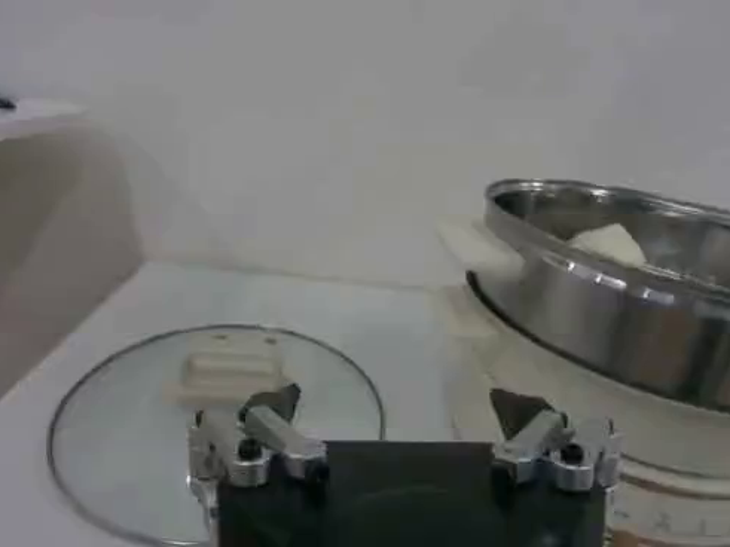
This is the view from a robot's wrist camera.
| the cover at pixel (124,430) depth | 42 cm |
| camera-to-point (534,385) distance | 35 cm |
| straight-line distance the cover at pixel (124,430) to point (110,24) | 49 cm |
